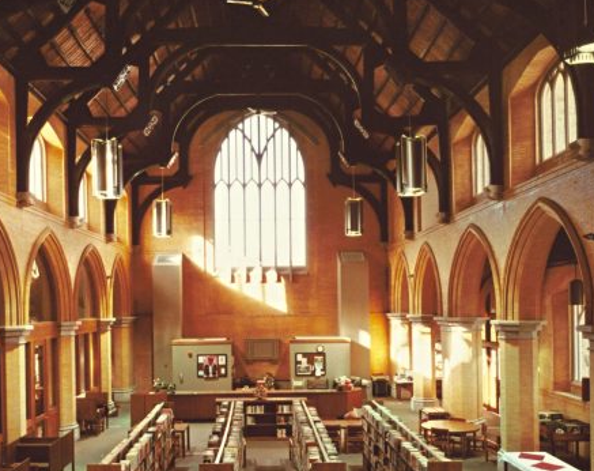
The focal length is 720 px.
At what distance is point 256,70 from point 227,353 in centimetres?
959

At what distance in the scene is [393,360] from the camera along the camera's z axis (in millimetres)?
27058

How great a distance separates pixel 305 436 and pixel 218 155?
54.6 ft

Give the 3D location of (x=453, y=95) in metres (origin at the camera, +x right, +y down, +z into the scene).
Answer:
(3.21, -2.86, 15.08)

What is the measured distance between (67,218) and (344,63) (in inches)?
316

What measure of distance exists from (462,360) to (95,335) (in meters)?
11.8

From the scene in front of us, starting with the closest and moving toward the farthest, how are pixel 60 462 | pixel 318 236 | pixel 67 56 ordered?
pixel 60 462
pixel 67 56
pixel 318 236

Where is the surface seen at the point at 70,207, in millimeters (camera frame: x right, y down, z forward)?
(-5801, -711, 18410)

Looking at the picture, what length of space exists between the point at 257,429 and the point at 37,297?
676 cm

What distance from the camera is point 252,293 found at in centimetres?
2722

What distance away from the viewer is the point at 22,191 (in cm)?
1447

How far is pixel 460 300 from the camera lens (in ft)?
62.3

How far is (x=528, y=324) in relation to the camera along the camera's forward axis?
48.4ft

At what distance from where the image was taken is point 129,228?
26.7 m

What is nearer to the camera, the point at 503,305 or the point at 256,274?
the point at 503,305

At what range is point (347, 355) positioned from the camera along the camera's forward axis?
2458cm

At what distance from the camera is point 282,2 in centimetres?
1895

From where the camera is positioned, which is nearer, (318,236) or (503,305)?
(503,305)

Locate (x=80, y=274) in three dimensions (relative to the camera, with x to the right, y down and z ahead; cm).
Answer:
(-605, 109, 2012)

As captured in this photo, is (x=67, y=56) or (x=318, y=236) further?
(x=318, y=236)

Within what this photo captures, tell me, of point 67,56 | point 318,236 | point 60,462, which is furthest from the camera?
point 318,236

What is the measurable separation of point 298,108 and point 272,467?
13.2 meters

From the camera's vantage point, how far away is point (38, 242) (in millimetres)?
16263
